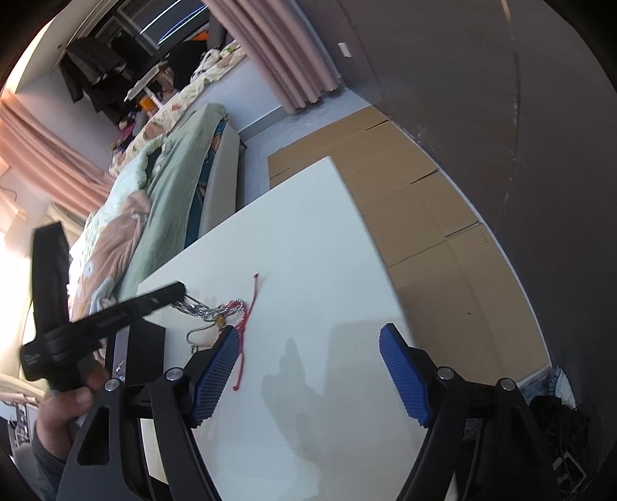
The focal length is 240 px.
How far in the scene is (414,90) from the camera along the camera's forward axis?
548 mm

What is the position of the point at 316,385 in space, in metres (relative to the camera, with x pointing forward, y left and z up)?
(0.165, -0.006, -0.093)

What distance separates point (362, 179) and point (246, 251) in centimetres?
72.0

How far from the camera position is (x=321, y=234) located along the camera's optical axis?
0.229 m

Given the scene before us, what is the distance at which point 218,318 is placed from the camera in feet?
0.807

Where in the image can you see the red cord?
(242, 341)

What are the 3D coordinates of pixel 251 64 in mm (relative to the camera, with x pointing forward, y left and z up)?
(1117, 375, 1317)

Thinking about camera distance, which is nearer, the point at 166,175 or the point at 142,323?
the point at 142,323

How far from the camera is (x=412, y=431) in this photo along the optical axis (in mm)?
115

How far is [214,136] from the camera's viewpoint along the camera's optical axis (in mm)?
1082

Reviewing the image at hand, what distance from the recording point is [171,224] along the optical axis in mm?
593

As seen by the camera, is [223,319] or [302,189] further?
[302,189]

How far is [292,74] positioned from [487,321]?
1.599 metres

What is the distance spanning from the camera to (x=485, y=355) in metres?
0.420

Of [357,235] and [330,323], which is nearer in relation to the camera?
[330,323]

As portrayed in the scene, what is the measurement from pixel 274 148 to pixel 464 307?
131.2 cm

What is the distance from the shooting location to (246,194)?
120.6 centimetres

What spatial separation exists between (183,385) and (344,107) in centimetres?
153.8
